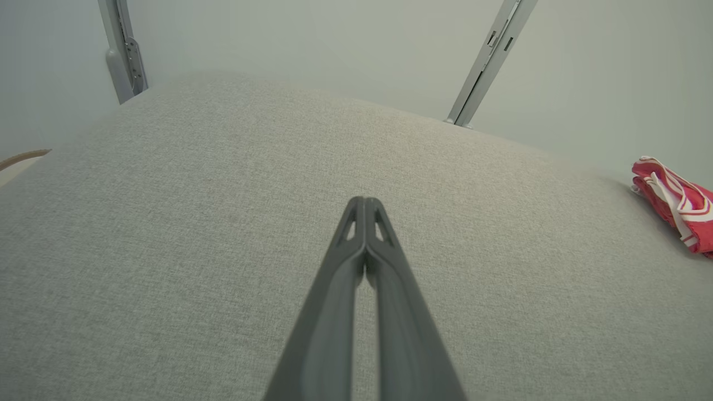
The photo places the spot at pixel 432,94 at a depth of 81.7 cm.
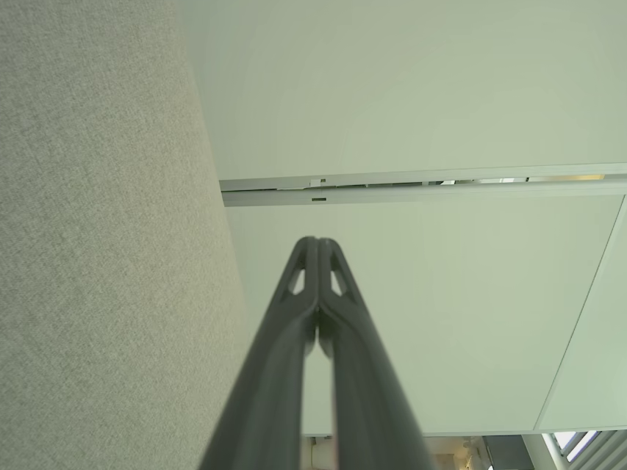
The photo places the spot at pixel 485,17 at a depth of 63.7 cm.
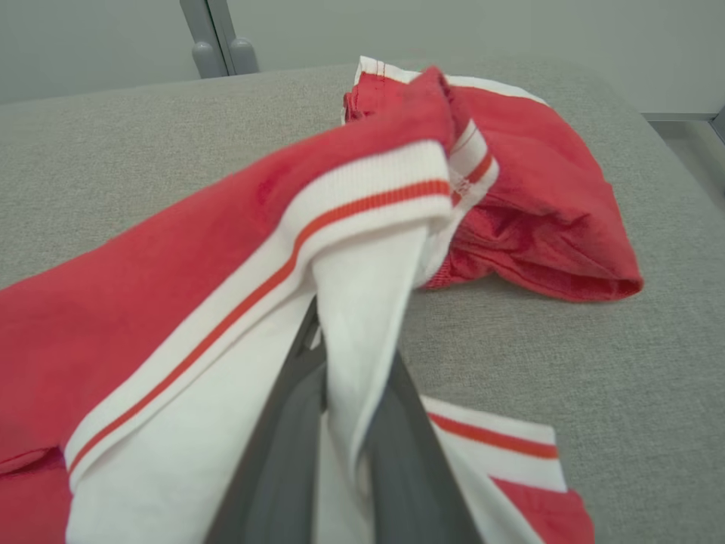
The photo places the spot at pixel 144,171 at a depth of 26.0 cm.
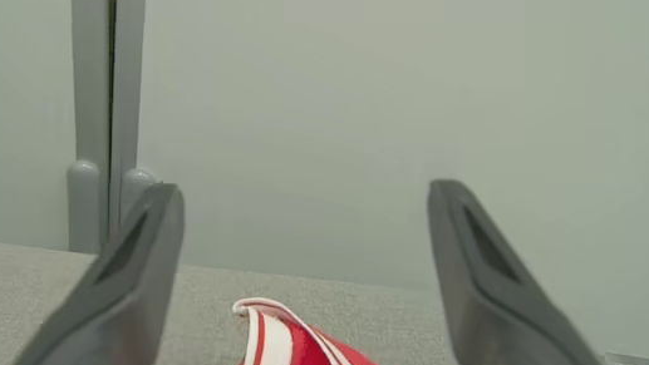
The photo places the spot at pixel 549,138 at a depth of 73.6 cm.
